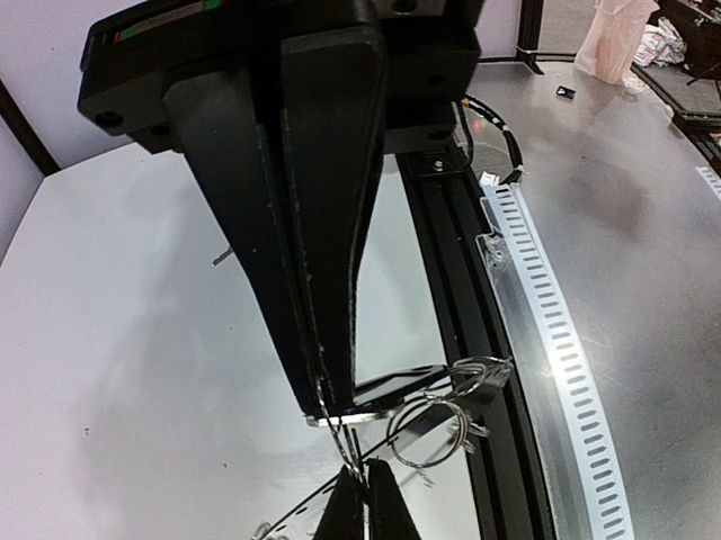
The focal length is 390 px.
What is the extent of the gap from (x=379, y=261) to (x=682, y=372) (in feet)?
1.08

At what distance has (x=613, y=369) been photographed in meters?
0.29

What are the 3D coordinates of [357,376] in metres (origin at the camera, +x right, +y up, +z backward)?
(0.002, -0.089, -0.325)

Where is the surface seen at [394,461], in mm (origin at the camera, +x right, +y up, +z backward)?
(31, -150, -281)

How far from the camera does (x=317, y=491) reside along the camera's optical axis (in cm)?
27.2

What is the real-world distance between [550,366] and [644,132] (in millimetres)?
444

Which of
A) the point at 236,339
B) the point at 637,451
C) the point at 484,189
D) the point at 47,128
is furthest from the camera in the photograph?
the point at 47,128

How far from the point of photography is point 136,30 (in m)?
0.07

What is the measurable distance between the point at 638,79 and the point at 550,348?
0.64 meters

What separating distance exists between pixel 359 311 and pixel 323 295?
288 mm

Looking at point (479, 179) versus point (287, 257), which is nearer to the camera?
point (287, 257)

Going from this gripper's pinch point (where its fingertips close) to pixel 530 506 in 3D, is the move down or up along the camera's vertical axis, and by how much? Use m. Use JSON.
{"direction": "down", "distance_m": 0.128}

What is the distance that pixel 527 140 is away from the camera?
18.49 inches

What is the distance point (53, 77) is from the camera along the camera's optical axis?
19.78 inches

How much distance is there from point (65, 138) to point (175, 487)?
0.73 meters

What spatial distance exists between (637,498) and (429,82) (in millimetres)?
342

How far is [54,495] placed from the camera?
27.4 cm

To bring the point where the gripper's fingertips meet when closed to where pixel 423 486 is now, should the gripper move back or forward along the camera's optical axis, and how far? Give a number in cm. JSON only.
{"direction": "forward", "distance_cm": 17.2}

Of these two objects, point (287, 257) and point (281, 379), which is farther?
point (281, 379)

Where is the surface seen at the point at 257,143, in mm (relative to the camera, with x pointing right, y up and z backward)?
(-18, 24, -67)

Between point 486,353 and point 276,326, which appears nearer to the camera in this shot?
point 276,326

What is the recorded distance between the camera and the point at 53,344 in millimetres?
382

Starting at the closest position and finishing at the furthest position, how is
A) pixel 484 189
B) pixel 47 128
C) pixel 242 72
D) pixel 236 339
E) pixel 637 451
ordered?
pixel 242 72
pixel 637 451
pixel 236 339
pixel 484 189
pixel 47 128

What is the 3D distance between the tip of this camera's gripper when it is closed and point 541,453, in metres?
0.24

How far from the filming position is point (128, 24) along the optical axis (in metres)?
0.07

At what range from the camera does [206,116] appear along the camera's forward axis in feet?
0.21

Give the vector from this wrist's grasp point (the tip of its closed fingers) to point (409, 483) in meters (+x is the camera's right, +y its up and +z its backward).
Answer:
(0.039, -0.110, -0.176)
